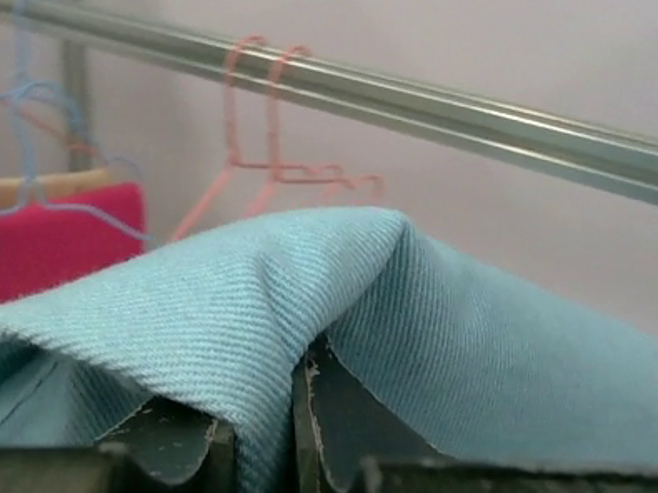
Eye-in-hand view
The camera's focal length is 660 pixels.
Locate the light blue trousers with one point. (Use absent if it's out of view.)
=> [257, 300]
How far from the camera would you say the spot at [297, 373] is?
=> 0.102 m
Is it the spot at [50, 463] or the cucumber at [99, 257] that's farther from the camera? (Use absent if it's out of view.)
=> absent
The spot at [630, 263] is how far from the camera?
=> 0.713 m
